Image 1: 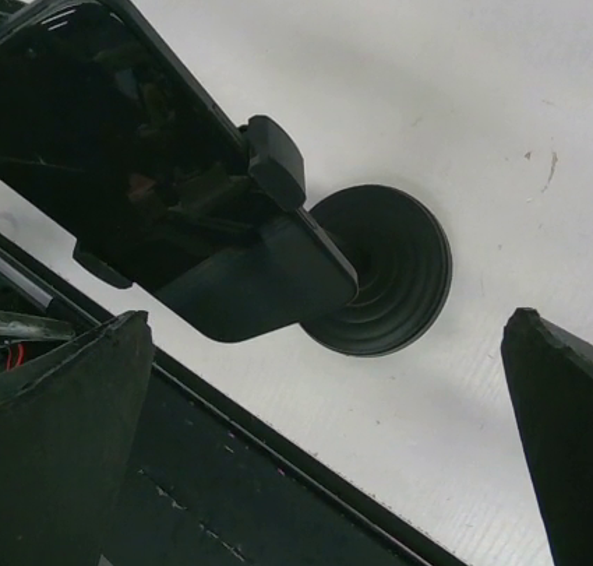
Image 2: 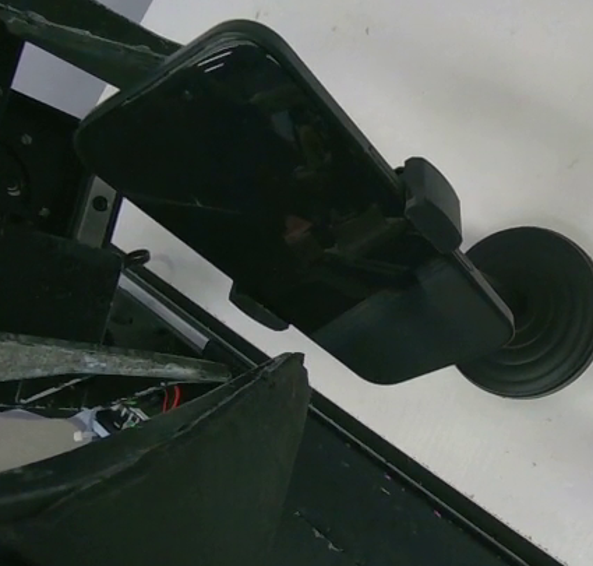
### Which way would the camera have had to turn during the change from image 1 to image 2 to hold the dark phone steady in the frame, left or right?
right

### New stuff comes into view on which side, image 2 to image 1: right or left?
right

